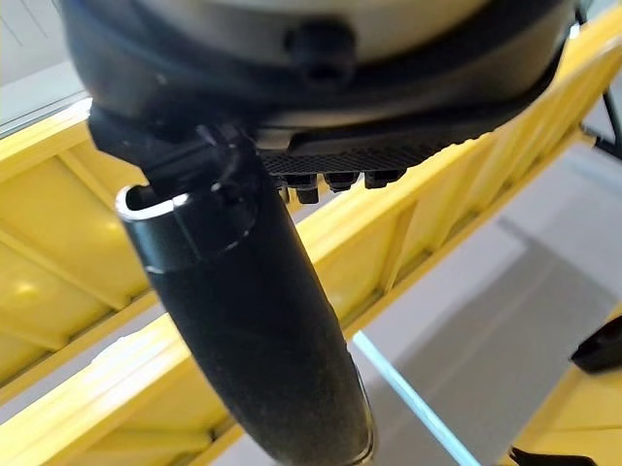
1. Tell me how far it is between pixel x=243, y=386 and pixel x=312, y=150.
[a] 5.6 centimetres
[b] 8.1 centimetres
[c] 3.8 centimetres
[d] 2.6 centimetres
[a]
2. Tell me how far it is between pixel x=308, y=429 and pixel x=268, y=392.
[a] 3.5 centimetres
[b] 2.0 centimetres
[b]
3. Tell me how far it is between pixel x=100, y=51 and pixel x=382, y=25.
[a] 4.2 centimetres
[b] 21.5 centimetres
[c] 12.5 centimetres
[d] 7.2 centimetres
[a]
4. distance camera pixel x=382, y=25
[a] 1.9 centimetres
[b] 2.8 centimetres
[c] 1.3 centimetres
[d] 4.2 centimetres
[d]
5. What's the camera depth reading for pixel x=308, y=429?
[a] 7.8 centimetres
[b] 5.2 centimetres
[a]
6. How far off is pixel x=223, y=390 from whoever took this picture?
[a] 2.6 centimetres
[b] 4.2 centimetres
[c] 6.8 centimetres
[c]
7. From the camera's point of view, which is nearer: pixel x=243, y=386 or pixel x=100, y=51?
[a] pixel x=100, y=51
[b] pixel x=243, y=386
[a]
